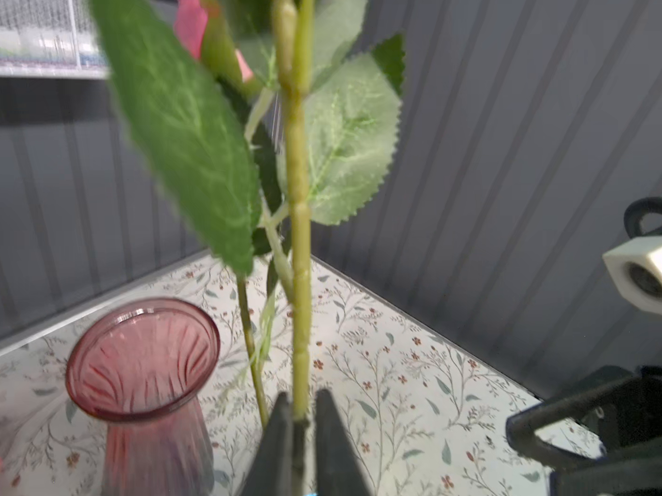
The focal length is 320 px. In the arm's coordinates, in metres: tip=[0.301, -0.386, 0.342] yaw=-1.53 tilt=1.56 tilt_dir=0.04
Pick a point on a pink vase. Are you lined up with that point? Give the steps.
Pink vase: at (157, 457)
Where the gripper would land if it went straight down: (299, 410)
Gap right in the picture ≈ -0.081 m
Gap up in the picture ≈ 0.081 m, after correcting for the viewing angle (in raw pixels, the point is below the landing spot)
Picture right, in the arm's axes = (cos(yaw), sin(yaw)) = (cos(-1.53), sin(-1.53)) = (0.041, -0.999)
Picture up, in the arm's axes = (-sin(yaw), cos(yaw)) = (0.999, 0.041)
Move = gap right × picture right + gap up × picture up = -0.081 × (0.041, -0.999) + 0.081 × (0.999, 0.041) = (0.078, 0.084) m
Target = tip + move = (0.301, -0.386) + (0.078, 0.084) = (0.379, -0.302) m
Distance to move = √(0.078² + 0.084²) = 0.115 m
Lined up (within 0.02 m)? 0.115 ≥ 0.02, so no
